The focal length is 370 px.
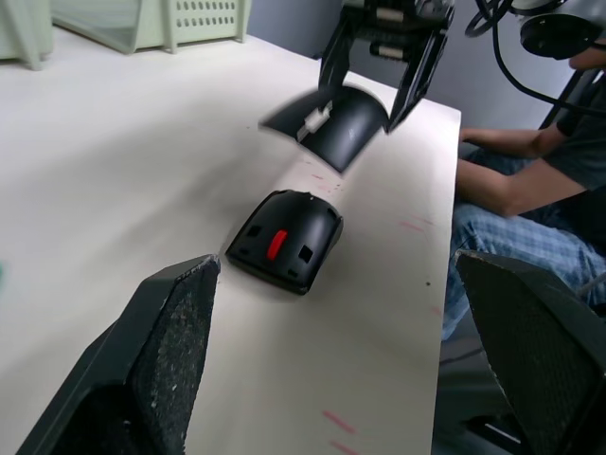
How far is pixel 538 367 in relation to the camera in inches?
2.70

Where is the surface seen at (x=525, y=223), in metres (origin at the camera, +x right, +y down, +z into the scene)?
(0.488, -0.007, 0.812)

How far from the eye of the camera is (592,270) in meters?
0.772

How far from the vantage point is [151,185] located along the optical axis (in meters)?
0.285

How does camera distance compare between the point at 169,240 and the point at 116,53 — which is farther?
the point at 116,53

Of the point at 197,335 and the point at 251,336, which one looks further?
the point at 251,336

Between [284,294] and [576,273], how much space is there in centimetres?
80.1

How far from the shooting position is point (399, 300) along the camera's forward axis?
25.0 cm

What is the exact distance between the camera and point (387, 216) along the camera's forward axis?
332 millimetres

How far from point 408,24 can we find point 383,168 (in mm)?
182

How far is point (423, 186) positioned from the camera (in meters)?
0.396

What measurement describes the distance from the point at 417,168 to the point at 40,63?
1.484 ft

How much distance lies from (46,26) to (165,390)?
46.2 cm

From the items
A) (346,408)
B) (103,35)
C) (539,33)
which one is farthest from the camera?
(103,35)

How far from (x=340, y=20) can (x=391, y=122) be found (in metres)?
0.087

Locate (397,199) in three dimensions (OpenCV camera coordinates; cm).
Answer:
(9.1, -2.6, 36.0)

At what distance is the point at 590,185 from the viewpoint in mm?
730

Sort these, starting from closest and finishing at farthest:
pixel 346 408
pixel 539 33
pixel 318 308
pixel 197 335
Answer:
pixel 197 335 < pixel 346 408 < pixel 318 308 < pixel 539 33

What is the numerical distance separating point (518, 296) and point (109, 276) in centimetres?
20.5

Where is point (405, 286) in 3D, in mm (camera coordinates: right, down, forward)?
(72, 42, 263)

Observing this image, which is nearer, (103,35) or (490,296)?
(490,296)

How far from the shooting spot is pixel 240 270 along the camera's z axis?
9.45 inches

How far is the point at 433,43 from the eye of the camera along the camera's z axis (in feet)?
0.799
